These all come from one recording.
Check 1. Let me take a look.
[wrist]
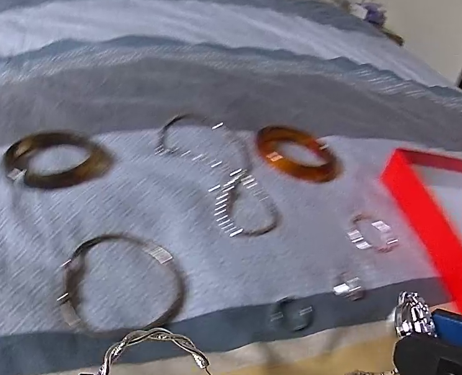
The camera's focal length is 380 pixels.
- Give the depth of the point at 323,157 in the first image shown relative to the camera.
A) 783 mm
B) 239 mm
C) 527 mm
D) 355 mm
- D) 355 mm
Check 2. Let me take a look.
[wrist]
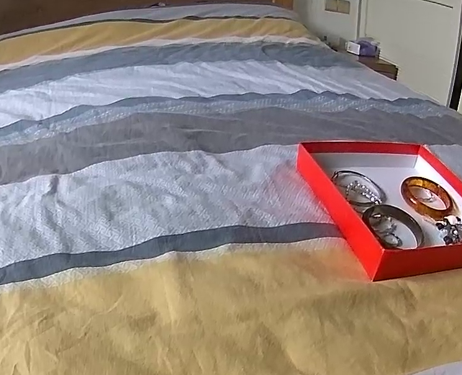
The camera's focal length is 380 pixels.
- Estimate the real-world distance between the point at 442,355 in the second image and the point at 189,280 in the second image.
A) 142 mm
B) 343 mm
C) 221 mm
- C) 221 mm
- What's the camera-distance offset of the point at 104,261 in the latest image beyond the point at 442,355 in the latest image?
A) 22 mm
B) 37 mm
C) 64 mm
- C) 64 mm
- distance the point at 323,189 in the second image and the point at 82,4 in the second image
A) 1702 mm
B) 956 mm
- A) 1702 mm
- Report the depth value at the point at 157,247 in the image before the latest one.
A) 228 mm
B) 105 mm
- A) 228 mm
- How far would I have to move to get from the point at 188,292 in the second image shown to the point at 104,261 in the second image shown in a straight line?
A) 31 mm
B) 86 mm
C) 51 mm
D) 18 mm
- B) 86 mm
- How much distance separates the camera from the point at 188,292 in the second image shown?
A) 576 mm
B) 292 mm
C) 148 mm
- B) 292 mm
